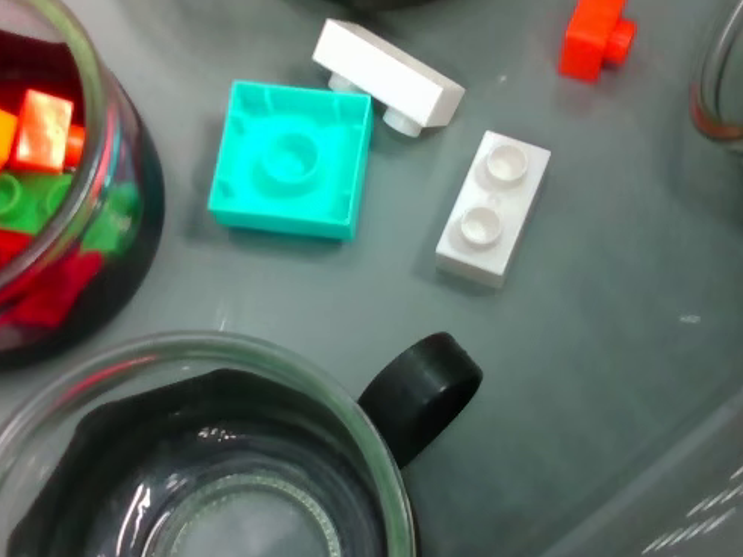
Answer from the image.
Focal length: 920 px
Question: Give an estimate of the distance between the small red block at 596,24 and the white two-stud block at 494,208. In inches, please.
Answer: Roughly 1.9 in.

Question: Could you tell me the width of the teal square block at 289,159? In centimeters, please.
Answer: Approximately 3.3 cm.

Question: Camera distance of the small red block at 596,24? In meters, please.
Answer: Approximately 0.205 m.

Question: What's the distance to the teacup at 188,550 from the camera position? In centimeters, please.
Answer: I'd estimate 18.8 cm.

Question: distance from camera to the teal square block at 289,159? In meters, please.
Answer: That's 0.207 m.

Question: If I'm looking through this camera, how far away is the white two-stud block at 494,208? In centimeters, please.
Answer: 19.9 cm from the camera.

